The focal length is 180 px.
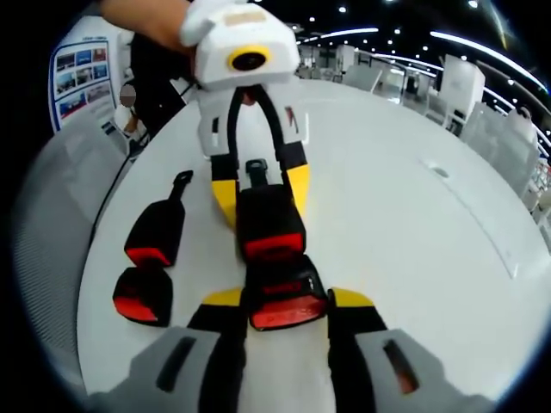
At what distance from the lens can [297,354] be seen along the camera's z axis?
9.4cm

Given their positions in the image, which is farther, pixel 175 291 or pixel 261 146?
pixel 261 146

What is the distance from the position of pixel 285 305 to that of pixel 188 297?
0.083 meters

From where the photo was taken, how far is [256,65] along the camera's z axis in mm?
86

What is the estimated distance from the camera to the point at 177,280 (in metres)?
0.131

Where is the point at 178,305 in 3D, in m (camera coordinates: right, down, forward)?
(-0.083, 0.077, 0.115)

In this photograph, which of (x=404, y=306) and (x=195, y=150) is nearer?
(x=404, y=306)

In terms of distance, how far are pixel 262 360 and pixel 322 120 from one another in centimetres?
46.3

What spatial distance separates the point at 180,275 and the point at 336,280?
132mm

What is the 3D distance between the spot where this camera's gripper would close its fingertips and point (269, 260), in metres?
0.029

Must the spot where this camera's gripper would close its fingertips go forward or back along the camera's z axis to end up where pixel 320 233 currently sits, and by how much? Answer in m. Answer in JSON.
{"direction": "forward", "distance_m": 0.040}

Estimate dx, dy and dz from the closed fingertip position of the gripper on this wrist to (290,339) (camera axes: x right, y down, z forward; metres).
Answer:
(0.002, 0.026, -0.024)

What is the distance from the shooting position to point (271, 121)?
0.473ft

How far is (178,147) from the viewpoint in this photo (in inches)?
12.66

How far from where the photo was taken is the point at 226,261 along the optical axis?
147 mm

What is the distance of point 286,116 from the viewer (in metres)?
0.139

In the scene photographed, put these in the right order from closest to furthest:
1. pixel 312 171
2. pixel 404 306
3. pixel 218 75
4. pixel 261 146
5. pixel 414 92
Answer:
pixel 218 75
pixel 404 306
pixel 312 171
pixel 261 146
pixel 414 92

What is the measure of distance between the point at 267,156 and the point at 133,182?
0.246 metres

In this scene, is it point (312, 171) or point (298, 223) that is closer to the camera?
point (298, 223)

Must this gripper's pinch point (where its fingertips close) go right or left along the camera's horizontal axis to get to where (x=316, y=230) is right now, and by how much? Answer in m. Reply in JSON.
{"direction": "right", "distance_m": 0.029}

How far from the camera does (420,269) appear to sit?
130 millimetres

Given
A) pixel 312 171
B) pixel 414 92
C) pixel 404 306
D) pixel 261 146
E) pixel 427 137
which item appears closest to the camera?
pixel 404 306

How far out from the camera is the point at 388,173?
23.9cm

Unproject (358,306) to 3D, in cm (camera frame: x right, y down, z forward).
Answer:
(4.0, 5.0, 7.9)

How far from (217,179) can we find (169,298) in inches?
4.18

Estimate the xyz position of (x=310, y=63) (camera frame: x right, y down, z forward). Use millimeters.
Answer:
(941, -4825, 4448)
